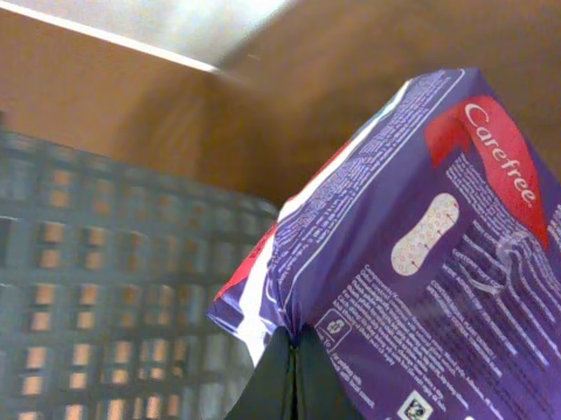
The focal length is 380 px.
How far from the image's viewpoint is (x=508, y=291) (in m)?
0.123

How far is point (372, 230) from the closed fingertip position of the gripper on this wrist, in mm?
38

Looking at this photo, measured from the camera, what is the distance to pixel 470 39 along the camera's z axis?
0.802 ft

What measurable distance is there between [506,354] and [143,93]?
2.318 feet

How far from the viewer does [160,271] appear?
0.262 metres

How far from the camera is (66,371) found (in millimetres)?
230

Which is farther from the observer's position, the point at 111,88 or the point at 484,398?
the point at 111,88

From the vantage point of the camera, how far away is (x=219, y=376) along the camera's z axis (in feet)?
0.934

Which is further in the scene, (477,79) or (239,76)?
(239,76)

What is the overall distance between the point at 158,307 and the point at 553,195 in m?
0.234

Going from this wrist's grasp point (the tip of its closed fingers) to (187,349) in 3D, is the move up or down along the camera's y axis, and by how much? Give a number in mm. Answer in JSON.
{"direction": "down", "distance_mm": 65}

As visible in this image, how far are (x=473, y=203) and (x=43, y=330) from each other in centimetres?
23.6

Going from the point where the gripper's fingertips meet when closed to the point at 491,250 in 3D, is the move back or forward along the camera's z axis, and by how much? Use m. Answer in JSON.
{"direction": "forward", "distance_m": 0.027}

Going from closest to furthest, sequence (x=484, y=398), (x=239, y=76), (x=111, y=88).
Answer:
(x=484, y=398) → (x=239, y=76) → (x=111, y=88)

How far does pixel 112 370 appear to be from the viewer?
0.244 m

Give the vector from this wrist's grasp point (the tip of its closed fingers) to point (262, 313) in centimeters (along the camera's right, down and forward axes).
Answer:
(-0.8, -0.7, 0.4)

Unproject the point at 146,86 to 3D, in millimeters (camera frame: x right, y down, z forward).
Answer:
(-241, -223, 697)

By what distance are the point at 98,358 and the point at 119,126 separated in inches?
20.67

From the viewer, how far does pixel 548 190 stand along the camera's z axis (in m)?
0.141

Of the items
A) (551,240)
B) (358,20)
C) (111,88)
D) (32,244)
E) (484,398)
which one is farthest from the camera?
(111,88)

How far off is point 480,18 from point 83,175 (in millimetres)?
273

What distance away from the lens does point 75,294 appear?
0.767ft

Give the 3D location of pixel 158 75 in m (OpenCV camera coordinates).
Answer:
(-0.223, -0.248, 0.706)

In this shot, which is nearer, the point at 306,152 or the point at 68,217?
the point at 68,217

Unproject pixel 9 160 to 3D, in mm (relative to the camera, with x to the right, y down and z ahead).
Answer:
(-150, -28, 217)

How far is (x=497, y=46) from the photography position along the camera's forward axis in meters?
0.227
